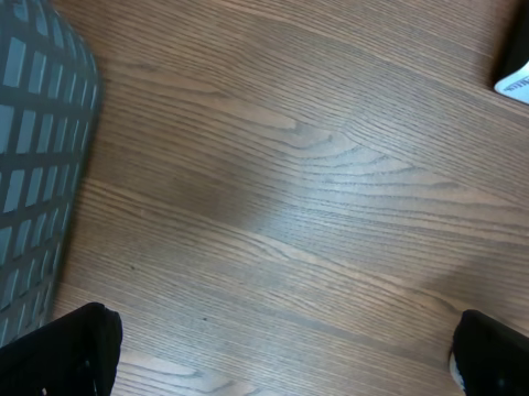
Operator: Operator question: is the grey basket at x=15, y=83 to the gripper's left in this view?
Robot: Yes.
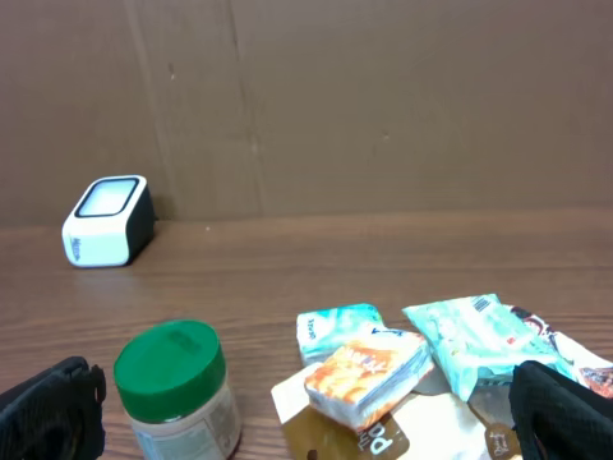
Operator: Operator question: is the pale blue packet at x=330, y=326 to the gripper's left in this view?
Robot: No.
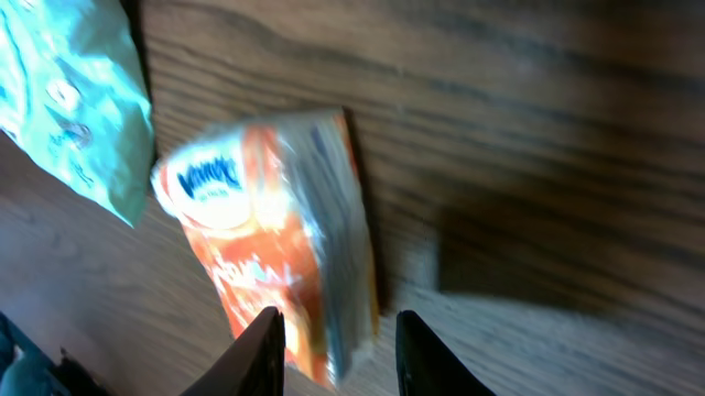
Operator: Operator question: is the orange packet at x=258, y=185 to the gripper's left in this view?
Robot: Yes.
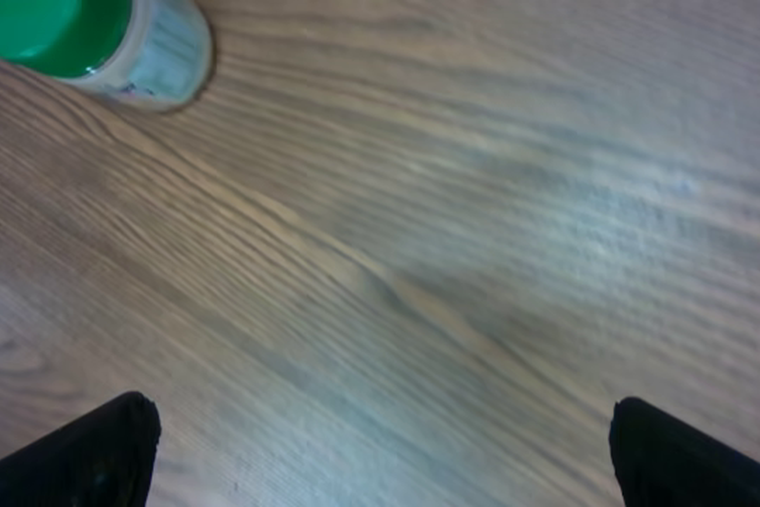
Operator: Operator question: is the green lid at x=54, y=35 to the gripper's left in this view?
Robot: Yes.
